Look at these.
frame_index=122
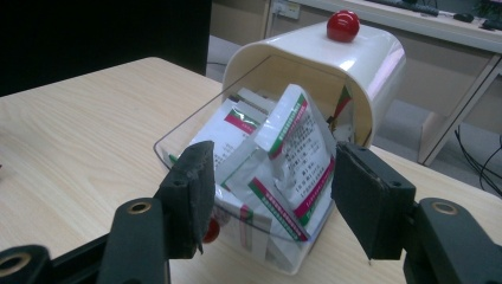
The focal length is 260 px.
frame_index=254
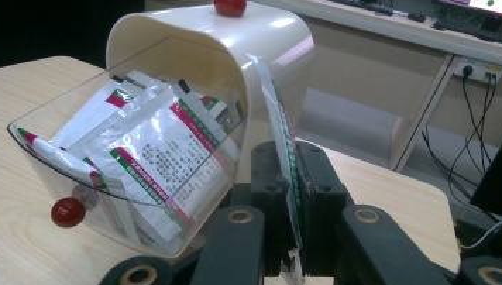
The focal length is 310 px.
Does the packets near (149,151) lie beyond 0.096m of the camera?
Yes

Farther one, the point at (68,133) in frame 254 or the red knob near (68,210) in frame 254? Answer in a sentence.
Ranking the point at (68,133) in frame 254 and the red knob near (68,210) in frame 254 by depth, the farther comes out as the point at (68,133) in frame 254.

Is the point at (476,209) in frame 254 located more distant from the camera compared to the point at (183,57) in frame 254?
Yes

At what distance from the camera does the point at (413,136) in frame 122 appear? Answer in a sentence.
The z-distance from the camera to the point at (413,136) in frame 122 is 1.706m.

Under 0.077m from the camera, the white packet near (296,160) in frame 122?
No

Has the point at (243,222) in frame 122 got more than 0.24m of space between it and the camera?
No

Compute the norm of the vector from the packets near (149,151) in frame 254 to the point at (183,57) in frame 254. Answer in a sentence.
The distance from the packets near (149,151) in frame 254 to the point at (183,57) in frame 254 is 0.143m.

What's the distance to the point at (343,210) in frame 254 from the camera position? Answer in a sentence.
The depth at the point at (343,210) in frame 254 is 0.076m.

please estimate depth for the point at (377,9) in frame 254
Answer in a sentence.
The range from the camera to the point at (377,9) in frame 254 is 1.457m.

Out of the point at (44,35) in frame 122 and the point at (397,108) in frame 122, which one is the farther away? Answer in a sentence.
Comparing the point at (44,35) in frame 122 with the point at (397,108) in frame 122, the object at greater depth is the point at (397,108) in frame 122.

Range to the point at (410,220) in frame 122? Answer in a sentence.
Seen from the camera, the point at (410,220) in frame 122 lies at a depth of 0.069m.

